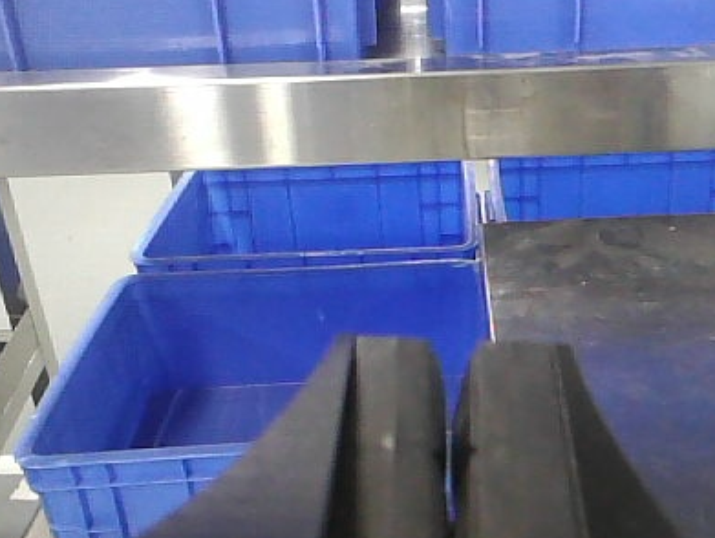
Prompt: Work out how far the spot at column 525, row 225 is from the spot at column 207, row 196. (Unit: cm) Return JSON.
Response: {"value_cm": 89.3}

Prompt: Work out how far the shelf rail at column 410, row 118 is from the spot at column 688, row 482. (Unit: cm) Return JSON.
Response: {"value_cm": 28.7}

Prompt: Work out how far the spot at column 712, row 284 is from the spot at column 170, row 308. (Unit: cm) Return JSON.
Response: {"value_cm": 74.5}

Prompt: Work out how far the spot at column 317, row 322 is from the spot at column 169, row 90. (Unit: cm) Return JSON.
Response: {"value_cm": 58.5}

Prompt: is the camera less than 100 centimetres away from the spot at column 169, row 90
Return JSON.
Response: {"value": true}

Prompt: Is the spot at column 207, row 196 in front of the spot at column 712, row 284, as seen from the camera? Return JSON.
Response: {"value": false}

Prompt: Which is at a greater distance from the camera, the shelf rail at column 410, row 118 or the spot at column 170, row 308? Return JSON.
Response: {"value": "spot at column 170, row 308"}

